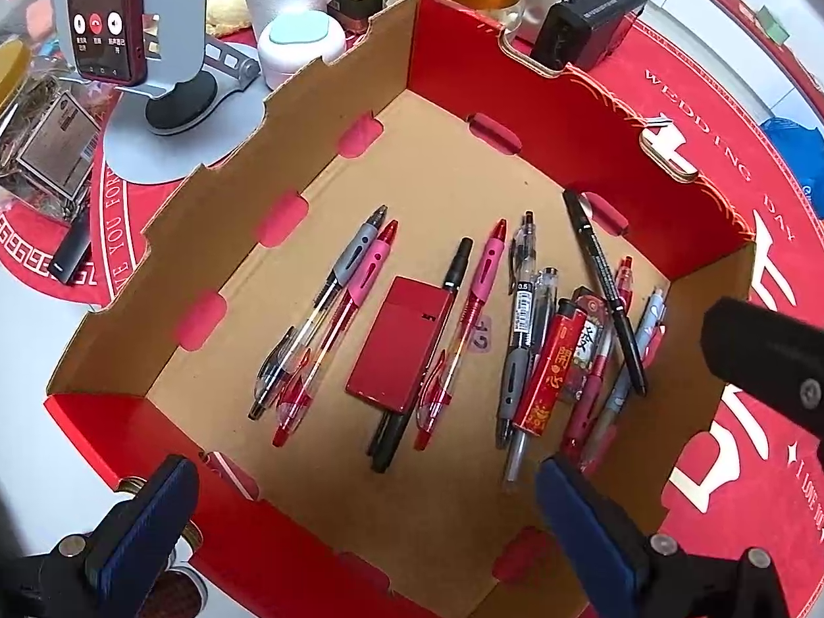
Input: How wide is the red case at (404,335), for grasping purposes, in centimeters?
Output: 3.4 cm
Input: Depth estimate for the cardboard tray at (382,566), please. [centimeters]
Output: 20.5 cm
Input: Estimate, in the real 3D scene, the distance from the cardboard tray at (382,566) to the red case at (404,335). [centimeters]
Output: 13.2 cm
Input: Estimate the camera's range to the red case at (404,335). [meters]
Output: 0.208 m
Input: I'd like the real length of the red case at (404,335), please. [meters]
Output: 0.069 m
